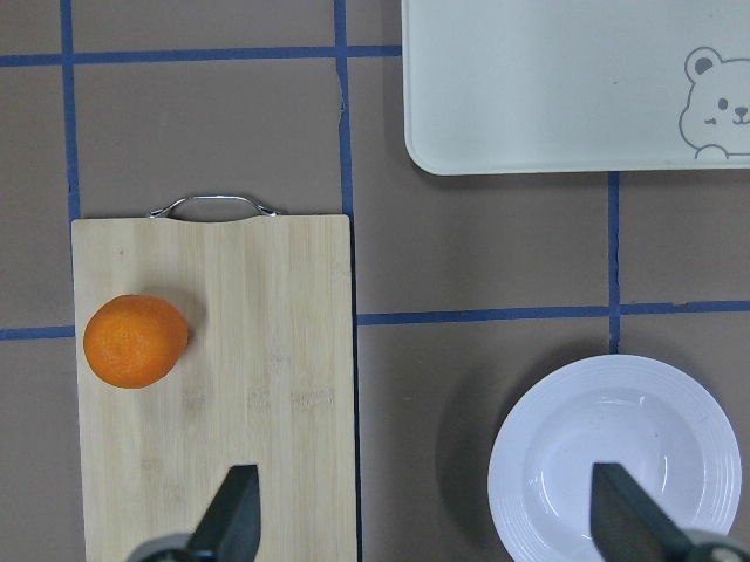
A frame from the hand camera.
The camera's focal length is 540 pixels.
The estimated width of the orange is sixty-nine millimetres.
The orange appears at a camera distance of four hundred twelve millimetres.
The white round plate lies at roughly four hundred ninety-two millimetres from the camera.
